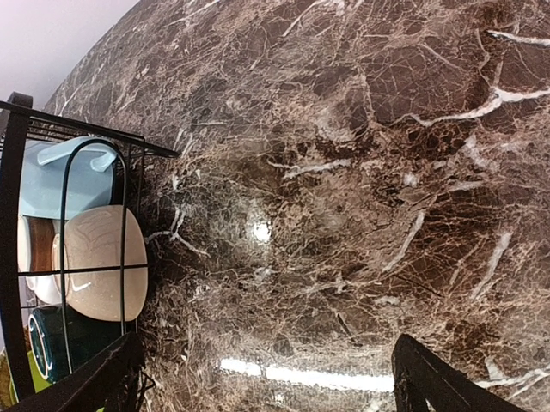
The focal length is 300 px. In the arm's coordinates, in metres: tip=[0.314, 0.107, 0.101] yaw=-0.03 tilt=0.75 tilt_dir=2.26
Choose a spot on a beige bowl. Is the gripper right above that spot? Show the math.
Beige bowl: at (92, 232)
Spot straight below the gripper: (346, 301)
Error right in the image ≈ -0.183 m
Error up in the image ≈ 0.042 m
Image right, in the arm's axes = (cos(yaw), sin(yaw)) = (cos(-0.03), sin(-0.03)) = (1.000, -0.030)
Image up, in the arm's axes = (-sin(yaw), cos(yaw)) = (0.030, 1.000)
Move = error right × image right + error up × image up = -0.183 × (1.000, -0.030) + 0.042 × (0.030, 1.000) = (-0.182, 0.047) m
New position = tip + move = (0.314, 0.107) + (-0.182, 0.047) = (0.132, 0.154) m
Distance to move = √((-0.182)² + 0.047²) = 0.188 m
Lined up (within 0.02 m)? 0.188 ≥ 0.02, so no
